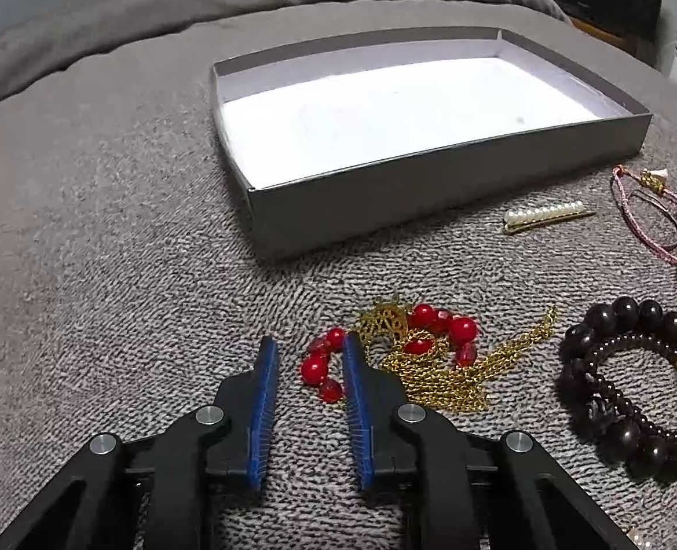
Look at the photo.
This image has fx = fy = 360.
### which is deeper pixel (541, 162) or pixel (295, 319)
pixel (541, 162)

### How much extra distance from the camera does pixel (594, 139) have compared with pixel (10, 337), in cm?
around 3.8 cm

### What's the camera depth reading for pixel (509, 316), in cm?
around 12.0 cm

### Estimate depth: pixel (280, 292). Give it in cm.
around 13.3 cm

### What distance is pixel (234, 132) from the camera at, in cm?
around 21.5 cm

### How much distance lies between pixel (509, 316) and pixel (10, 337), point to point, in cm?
around 22.0 cm

